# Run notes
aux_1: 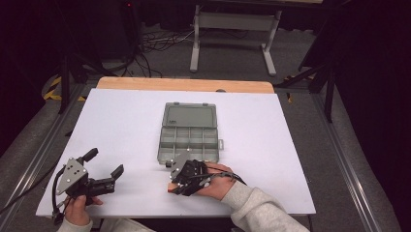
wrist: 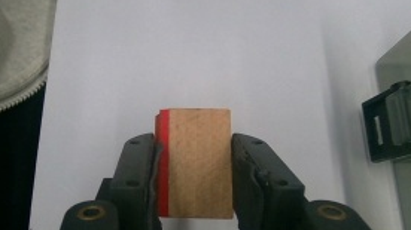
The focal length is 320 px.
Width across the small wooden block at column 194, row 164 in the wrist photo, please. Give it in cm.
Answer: About 2.0 cm
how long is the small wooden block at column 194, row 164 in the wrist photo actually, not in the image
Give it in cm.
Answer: About 2.9 cm
